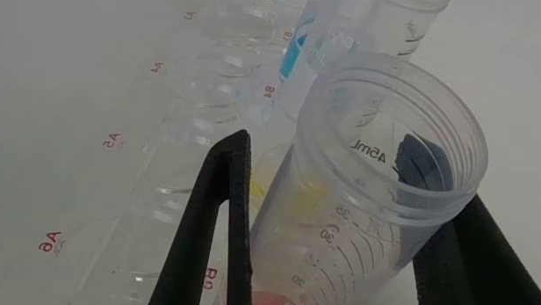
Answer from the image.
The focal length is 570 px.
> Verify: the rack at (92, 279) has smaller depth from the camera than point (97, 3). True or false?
true
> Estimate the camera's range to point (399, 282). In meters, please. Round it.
0.22 m
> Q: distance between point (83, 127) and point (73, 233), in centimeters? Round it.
6 cm
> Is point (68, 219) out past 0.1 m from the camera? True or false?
true
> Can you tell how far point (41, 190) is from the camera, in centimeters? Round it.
23 cm
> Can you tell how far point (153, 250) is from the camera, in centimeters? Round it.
22 cm
